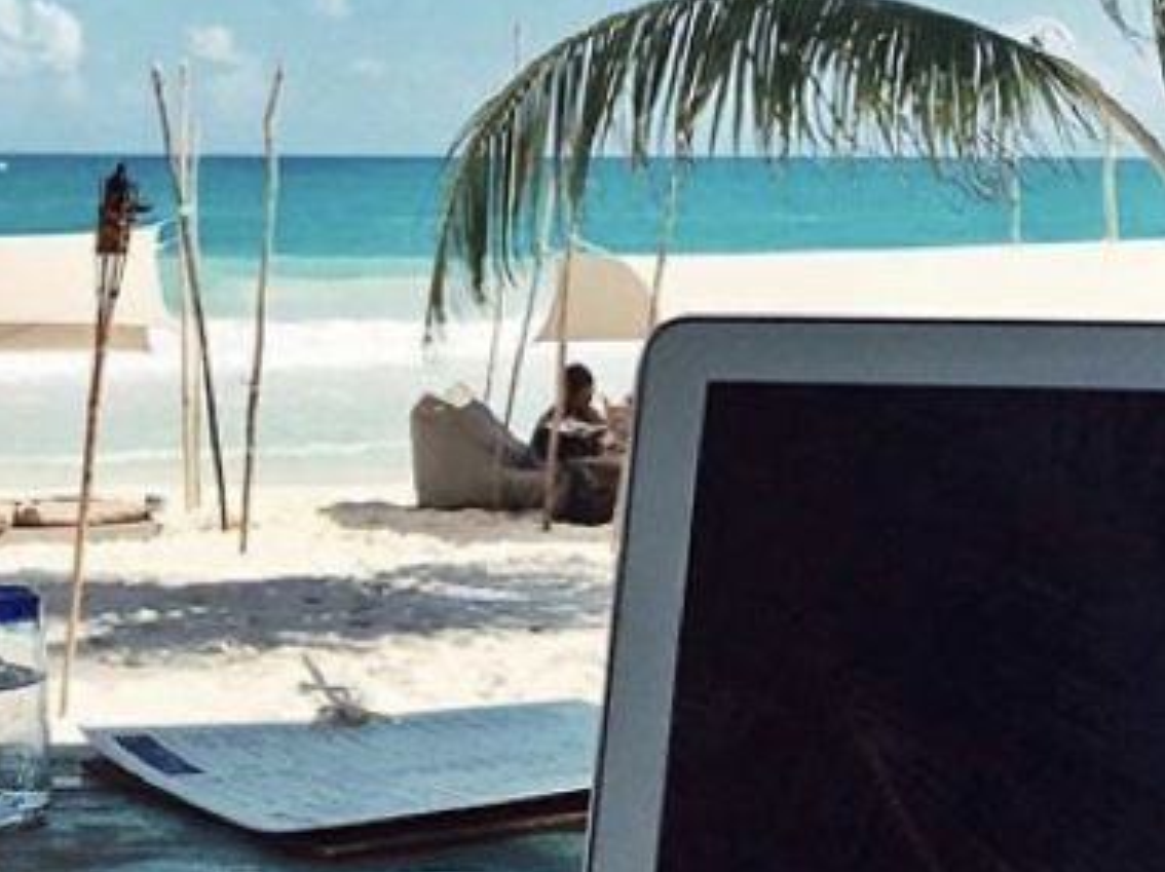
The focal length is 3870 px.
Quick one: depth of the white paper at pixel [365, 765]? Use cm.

Approximately 134.8 cm.

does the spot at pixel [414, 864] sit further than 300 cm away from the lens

Nope.

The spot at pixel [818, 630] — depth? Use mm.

Approximately 924 mm.

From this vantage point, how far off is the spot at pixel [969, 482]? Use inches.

Approximately 36.1 in.

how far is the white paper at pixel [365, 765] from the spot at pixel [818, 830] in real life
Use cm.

Approximately 44.0 cm.

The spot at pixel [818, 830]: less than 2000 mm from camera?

Yep.

